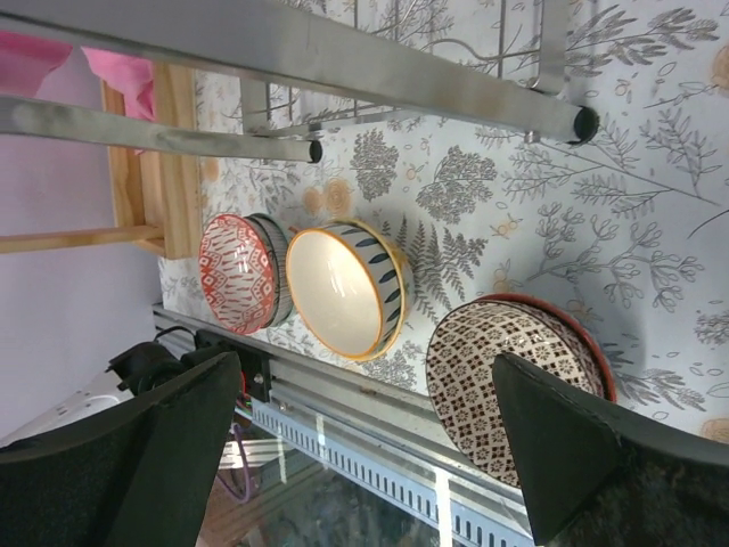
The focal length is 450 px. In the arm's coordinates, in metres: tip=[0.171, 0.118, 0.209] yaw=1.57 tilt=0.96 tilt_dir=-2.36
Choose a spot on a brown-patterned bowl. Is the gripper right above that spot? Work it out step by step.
Brown-patterned bowl: at (482, 329)
Spot straight below the gripper: (590, 251)
Error right in the picture ≈ -0.033 m
Error up in the picture ≈ -0.043 m
Picture right, in the arm's axes = (cos(yaw), sin(yaw)) = (cos(1.57), sin(1.57)) = (0.001, 1.000)
Picture up, in the arm's axes = (-sin(yaw), cos(yaw)) = (-1.000, 0.001)
Move = error right · picture right + error up · picture up = -0.033 · (0.001, 1.000) + (-0.043) · (-1.000, 0.001) = (0.043, -0.033) m
Goal = tip + move = (0.171, 0.118) + (0.043, -0.033) = (0.214, 0.085) m
Length of the move = √(0.043² + (-0.033)²) = 0.054 m
Lined up (within 0.02 m)? 0.054 ≥ 0.02, so no
